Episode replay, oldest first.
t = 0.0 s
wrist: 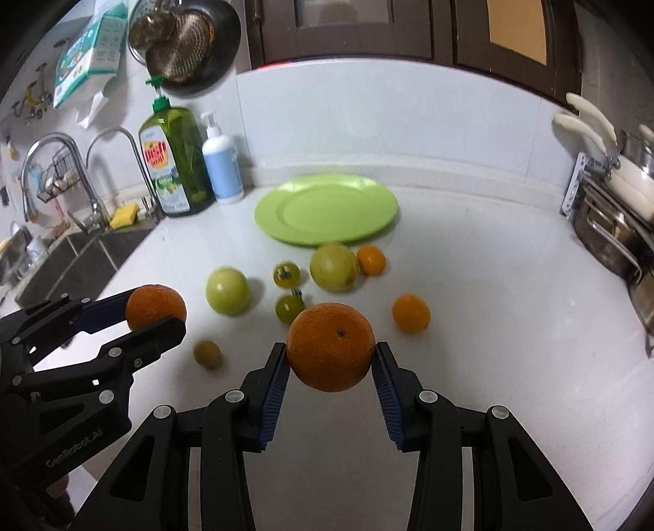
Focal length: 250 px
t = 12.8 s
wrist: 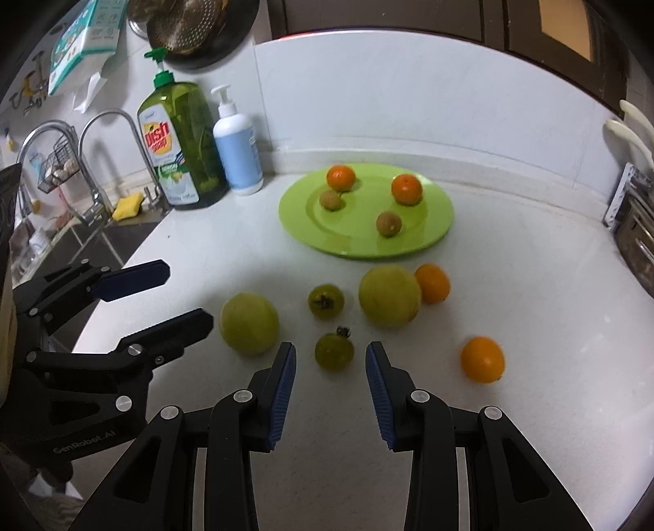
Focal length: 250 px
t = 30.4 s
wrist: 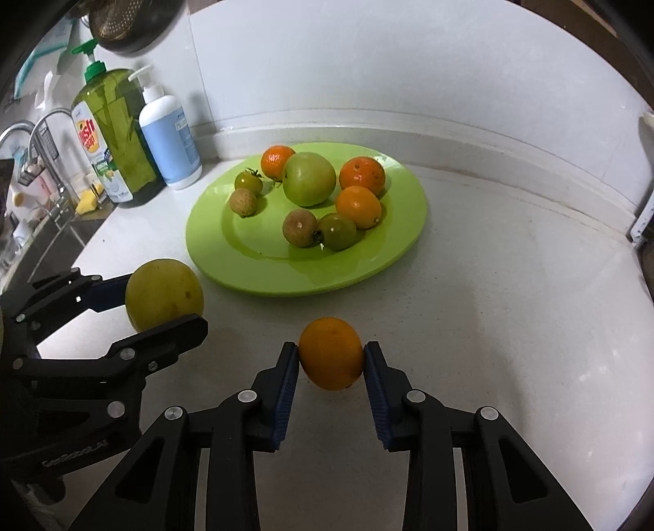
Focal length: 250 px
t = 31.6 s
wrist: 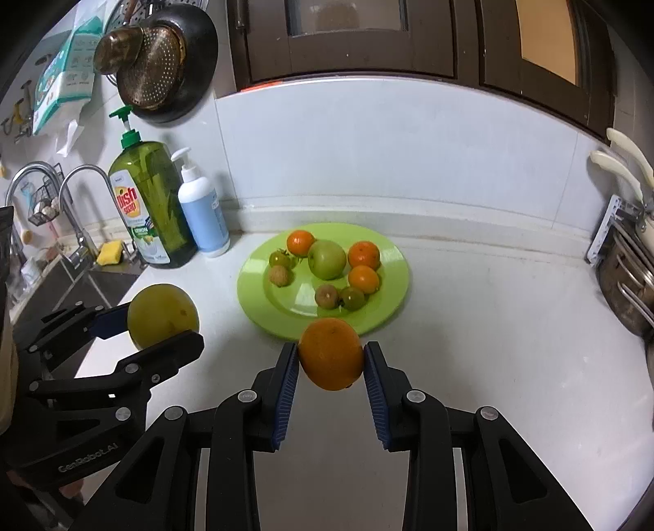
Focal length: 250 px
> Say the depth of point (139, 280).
0.376 m
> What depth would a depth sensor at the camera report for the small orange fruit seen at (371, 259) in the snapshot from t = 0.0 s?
0.271 m
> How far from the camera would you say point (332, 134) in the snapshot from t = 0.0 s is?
0.416 m
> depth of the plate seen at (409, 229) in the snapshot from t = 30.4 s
0.183 m
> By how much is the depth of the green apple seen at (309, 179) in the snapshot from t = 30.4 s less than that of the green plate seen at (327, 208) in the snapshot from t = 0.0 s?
0.199 m
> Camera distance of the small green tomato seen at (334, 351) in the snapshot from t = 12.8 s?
0.172 m
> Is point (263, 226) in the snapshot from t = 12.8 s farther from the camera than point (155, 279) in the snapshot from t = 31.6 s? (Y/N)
N
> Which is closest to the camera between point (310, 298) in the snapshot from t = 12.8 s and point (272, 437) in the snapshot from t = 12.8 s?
point (272, 437) in the snapshot from t = 12.8 s
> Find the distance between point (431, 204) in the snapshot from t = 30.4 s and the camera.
0.230 m
